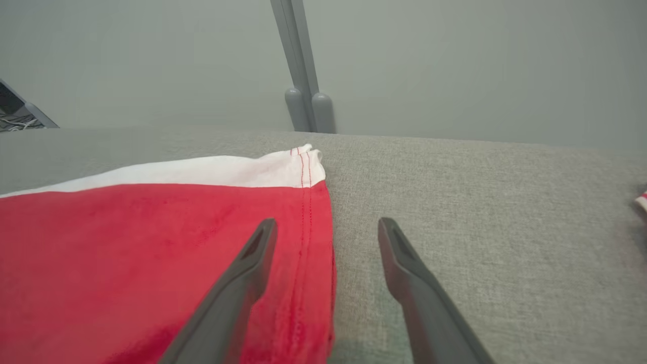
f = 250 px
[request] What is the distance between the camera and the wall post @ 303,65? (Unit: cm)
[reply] 49.2 cm
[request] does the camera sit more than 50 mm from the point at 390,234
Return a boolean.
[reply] true
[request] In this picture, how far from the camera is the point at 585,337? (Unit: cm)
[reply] 9.8 cm
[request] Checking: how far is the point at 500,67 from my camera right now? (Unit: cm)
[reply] 37.7 cm
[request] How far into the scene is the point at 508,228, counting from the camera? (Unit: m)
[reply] 0.136 m
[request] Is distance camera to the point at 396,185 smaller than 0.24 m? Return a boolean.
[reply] true
